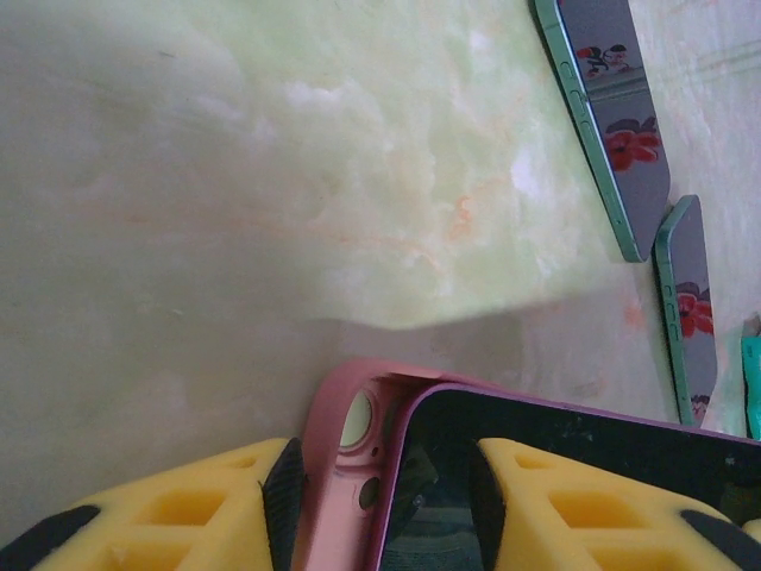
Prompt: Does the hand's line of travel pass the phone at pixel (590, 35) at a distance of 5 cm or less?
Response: no

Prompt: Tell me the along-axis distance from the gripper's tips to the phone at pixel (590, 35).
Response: 14.1 cm

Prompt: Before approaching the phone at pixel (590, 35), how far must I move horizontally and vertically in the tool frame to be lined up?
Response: right by 7.9 cm, then up by 6.9 cm

